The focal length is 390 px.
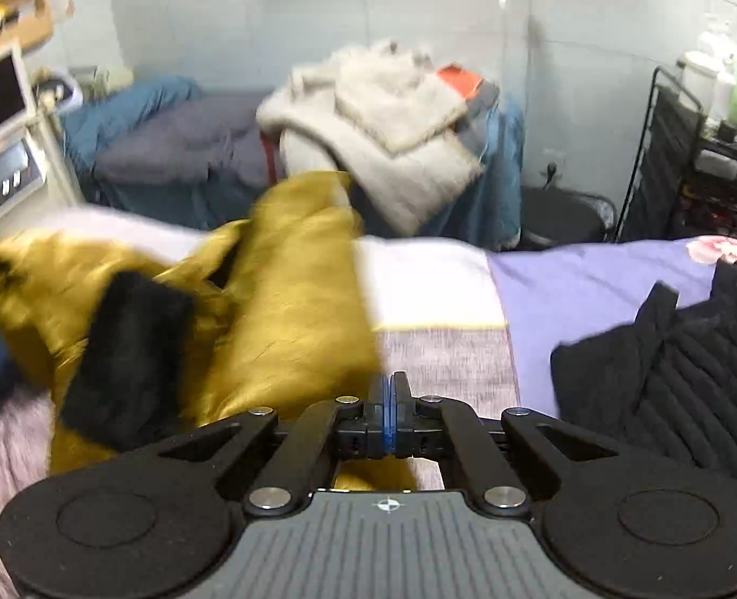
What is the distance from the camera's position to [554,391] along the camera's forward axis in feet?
1.237

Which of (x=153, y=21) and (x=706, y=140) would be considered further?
(x=153, y=21)

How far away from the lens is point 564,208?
3.397 feet

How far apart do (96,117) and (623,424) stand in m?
2.052

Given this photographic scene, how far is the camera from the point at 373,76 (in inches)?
32.79

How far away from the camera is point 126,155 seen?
1.228 meters

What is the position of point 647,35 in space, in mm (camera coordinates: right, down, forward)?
(829, -785, 779)

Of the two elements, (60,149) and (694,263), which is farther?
(60,149)

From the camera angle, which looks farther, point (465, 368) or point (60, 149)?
point (60, 149)

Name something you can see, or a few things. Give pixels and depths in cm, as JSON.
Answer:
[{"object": "black quilted jacket", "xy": [706, 382], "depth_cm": 26.2}, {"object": "bed", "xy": [438, 360], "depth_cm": 45.6}]

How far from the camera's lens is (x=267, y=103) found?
101.6 cm

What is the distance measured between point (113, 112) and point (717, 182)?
2186 mm

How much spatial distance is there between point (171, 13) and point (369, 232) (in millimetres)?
1859

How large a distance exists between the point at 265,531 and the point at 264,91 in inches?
68.62

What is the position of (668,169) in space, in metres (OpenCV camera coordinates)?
(0.719, -0.308, 0.727)

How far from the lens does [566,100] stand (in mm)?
1072

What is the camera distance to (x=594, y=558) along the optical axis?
3.9 centimetres

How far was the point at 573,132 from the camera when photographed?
113.1 centimetres
